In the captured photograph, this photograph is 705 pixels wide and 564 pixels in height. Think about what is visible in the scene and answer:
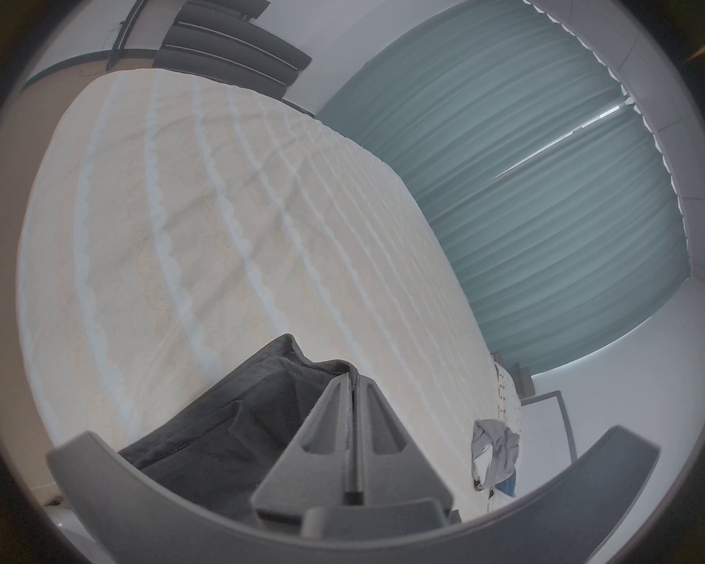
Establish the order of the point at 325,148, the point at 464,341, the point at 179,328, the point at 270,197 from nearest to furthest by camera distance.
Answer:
the point at 179,328 < the point at 270,197 < the point at 325,148 < the point at 464,341

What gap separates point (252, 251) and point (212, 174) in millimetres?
116

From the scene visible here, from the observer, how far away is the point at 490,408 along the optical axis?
66.2 centimetres

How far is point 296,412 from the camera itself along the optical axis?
135mm

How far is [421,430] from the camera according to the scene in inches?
10.63

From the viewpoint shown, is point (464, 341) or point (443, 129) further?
point (443, 129)

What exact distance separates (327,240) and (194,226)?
187 millimetres

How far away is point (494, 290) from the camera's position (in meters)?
1.288

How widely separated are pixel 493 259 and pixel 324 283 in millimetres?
1503

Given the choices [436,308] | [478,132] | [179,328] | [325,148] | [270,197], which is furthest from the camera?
[478,132]

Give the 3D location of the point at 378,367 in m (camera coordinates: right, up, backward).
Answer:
(0.040, -0.125, -0.263)

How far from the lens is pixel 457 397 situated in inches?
16.99

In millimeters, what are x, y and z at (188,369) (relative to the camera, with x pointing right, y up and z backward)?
(-123, -67, -109)

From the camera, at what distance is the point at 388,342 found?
30.5 centimetres

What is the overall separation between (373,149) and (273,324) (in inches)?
71.71

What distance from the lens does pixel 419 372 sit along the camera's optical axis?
339mm

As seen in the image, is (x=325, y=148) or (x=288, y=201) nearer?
(x=288, y=201)

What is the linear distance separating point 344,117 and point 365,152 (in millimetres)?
1256

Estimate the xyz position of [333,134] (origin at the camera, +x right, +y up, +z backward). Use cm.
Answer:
(-6.0, 51.5, -56.5)

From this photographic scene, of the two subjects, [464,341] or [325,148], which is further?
[464,341]

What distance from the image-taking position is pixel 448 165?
122.6cm

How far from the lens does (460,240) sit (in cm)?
134.6

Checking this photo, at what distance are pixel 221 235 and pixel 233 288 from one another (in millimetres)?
58
